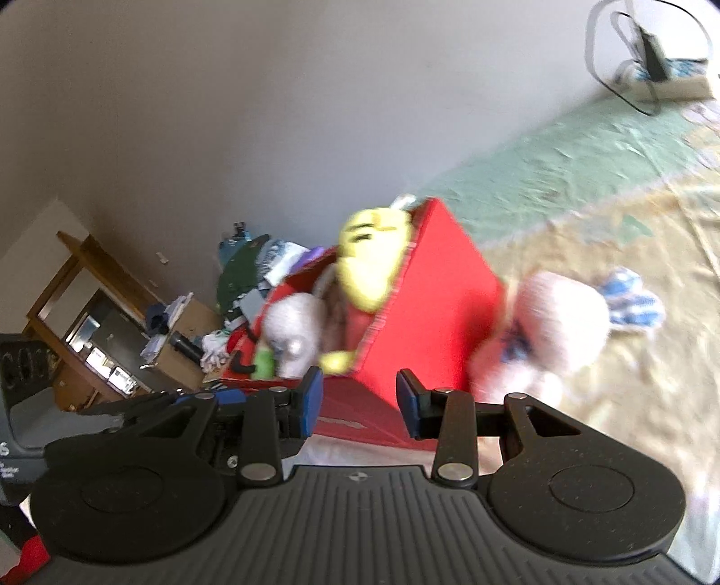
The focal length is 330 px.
Query: Work out how far the surface at column 248, row 421 is from the camera's viewpoint.
Result: The surface at column 248, row 421 lies at roughly 7.4cm from the camera.
Query: distance camera the surface at column 592, row 93
Result: The depth of the surface at column 592, row 93 is 39.7cm.
Query: How much distance separates the camera from the surface at column 327, row 121?
Result: Looking through the camera, the surface at column 327, row 121 is about 68.5cm away.
Query: How far do you reckon the surface at column 137, row 269 is from the surface at column 423, row 68?
Result: The estimated distance from the surface at column 423, row 68 to the surface at column 137, row 269 is 244.0cm.
Query: Is the surface at column 308, row 185 more in the foreground than the surface at column 137, row 269? Return a boolean.
Result: True
